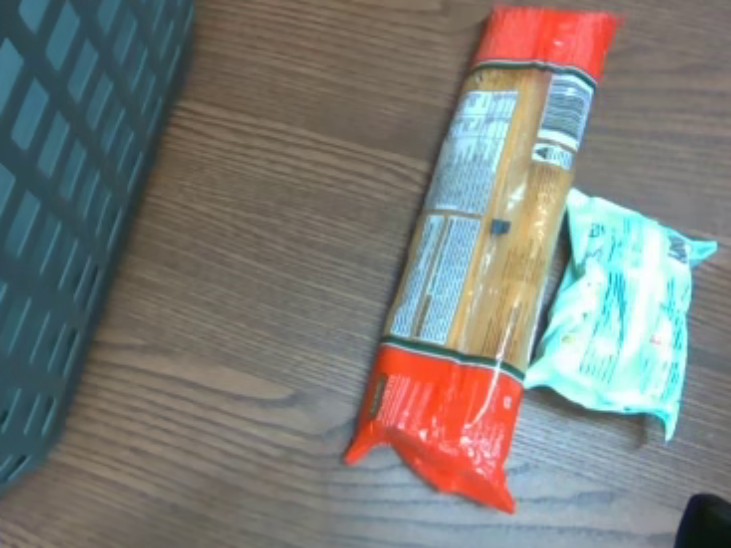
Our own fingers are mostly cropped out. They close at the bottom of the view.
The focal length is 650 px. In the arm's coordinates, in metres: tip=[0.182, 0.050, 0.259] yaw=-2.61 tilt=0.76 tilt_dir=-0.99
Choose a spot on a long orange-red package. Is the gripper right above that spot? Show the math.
Long orange-red package: at (447, 379)
Spot straight below the gripper: (340, 510)
Gap right in the image ~ 0.054 m
Gap up in the image ~ 0.064 m
Image right, in the arm's axes = (cos(yaw), sin(yaw)) = (cos(-2.61), sin(-2.61)) = (-0.862, -0.507)
Image up, in the arm's axes = (-sin(yaw), cos(yaw)) = (0.507, -0.862)
Move = gap right * image right + gap up * image up = 0.054 * (-0.862, -0.507) + 0.064 * (0.507, -0.862) = (-0.014, -0.083) m
Goal = tip + move = (0.182, 0.050) + (-0.014, -0.083) = (0.168, -0.033) m
Length of the move = sqrt((-0.014)**2 + (-0.083)**2) = 0.084 m
Lined up (within 0.02 m)? 0.084 >= 0.02, so no
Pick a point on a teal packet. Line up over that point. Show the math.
Teal packet: at (610, 361)
Spot straight below the gripper: (340, 510)
Gap right in the image ~ 0.140 m
Gap up in the image ~ 0.074 m
Image right, in the arm's axes = (cos(yaw), sin(yaw)) = (cos(-2.61), sin(-2.61)) = (-0.862, -0.507)
Image up, in the arm's axes = (-sin(yaw), cos(yaw)) = (0.507, -0.862)
Move = gap right * image right + gap up * image up = 0.140 * (-0.862, -0.507) + 0.074 * (0.507, -0.862) = (-0.083, -0.135) m
Goal = tip + move = (0.182, 0.050) + (-0.083, -0.135) = (0.099, -0.085) m
Length of the move = sqrt((-0.083)**2 + (-0.135)**2) = 0.158 m
Lined up already (within 0.02 m)? 0.158 >= 0.02, so no
